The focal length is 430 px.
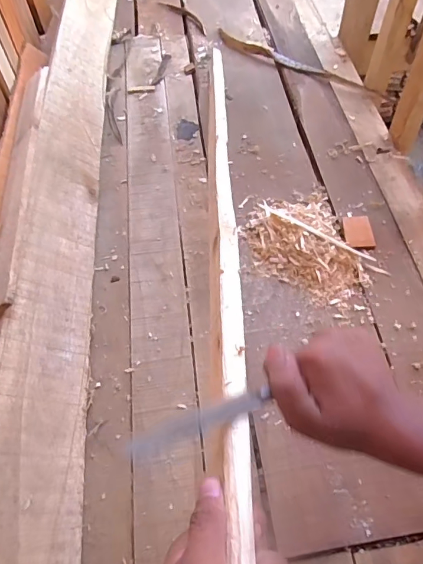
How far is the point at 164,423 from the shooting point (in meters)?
0.547

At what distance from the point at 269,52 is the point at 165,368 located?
80.0cm

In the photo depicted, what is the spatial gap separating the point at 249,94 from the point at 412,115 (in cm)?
33.8

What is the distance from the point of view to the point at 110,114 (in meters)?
0.891

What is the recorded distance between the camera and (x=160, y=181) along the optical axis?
2.594ft

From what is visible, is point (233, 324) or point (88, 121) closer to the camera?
point (233, 324)

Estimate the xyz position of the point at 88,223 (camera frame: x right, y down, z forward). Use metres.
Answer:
(-0.202, -0.096, 0.703)

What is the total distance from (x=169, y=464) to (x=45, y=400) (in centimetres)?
16.9

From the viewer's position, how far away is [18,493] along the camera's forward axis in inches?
17.61

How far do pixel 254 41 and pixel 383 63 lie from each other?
12.99 inches

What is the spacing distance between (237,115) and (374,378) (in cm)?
71.6

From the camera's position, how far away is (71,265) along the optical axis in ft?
2.102

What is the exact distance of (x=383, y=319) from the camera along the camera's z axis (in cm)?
61.5

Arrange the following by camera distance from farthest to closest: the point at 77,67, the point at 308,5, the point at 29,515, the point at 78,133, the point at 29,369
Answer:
the point at 308,5
the point at 77,67
the point at 78,133
the point at 29,369
the point at 29,515

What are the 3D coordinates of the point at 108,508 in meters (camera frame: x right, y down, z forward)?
(-0.118, 0.261, 0.495)

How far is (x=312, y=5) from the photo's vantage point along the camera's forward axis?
3.741ft

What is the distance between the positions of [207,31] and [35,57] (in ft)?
1.366

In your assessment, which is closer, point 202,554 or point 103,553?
point 202,554

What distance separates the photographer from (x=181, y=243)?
712 mm

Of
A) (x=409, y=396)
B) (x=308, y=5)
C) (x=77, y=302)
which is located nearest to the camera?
(x=409, y=396)

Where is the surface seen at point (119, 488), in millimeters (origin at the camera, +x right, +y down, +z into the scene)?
(-109, 245, 508)

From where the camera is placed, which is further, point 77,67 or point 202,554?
point 77,67

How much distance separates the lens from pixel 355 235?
0.693 m
